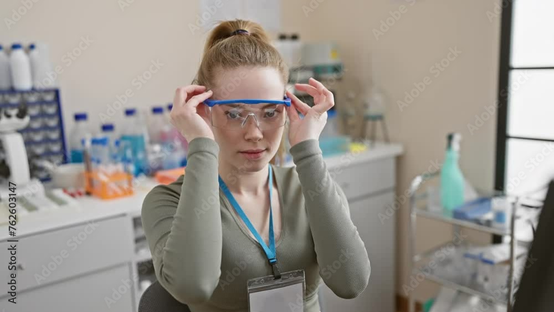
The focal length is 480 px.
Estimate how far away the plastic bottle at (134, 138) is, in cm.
219.7
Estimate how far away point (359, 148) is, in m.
2.633
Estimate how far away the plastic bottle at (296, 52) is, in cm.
273.0
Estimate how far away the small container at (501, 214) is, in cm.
203.3
